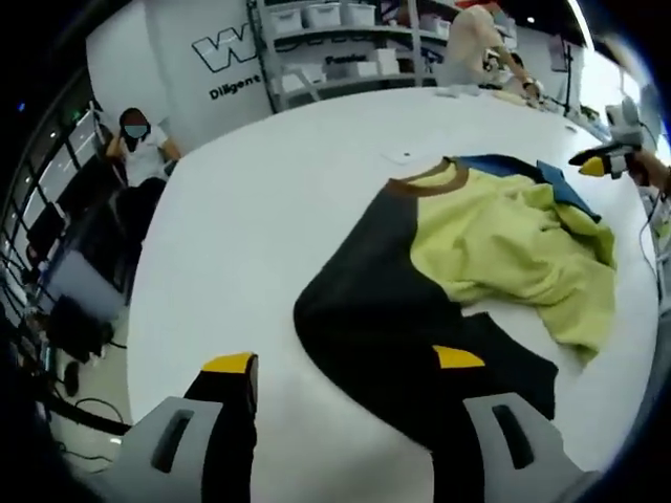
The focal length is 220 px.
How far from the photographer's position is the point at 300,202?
278 mm

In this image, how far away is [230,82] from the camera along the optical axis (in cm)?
151.9

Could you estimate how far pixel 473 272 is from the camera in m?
0.15

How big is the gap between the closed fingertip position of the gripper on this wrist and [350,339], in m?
0.03

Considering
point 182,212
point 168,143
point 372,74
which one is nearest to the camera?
point 182,212

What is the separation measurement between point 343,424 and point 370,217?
0.640 ft

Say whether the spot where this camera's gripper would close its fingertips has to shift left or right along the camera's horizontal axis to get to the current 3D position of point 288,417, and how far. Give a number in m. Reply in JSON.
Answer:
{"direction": "left", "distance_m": 0.034}

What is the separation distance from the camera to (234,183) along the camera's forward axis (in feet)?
1.15

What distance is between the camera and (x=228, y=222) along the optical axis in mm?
278

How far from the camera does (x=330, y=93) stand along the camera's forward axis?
6.416ft

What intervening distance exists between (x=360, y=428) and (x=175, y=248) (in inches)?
12.60

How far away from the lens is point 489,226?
154mm

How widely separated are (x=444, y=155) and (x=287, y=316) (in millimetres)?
335

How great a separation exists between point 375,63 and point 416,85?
511 millimetres

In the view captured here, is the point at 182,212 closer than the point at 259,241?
No

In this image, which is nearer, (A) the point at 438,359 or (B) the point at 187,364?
(A) the point at 438,359

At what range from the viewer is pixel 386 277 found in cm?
17.0

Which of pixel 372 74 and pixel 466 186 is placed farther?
pixel 372 74

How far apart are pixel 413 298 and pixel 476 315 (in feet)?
0.18

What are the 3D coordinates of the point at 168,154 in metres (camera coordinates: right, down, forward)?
(-1.232, -0.691, 1.125)

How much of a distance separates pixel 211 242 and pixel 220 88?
2264 millimetres

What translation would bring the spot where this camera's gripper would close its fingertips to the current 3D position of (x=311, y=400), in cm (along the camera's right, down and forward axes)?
(-1.8, 5.6, 0.7)

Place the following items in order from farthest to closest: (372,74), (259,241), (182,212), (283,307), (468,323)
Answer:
(372,74) > (182,212) > (259,241) > (283,307) > (468,323)

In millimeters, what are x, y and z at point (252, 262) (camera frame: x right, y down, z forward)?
(-93, 12, 223)

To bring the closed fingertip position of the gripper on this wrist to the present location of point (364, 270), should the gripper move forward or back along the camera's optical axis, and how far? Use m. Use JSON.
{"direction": "forward", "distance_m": 0.057}

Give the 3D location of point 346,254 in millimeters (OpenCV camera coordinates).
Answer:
(6, 3, 204)

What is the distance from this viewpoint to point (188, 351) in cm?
16.1
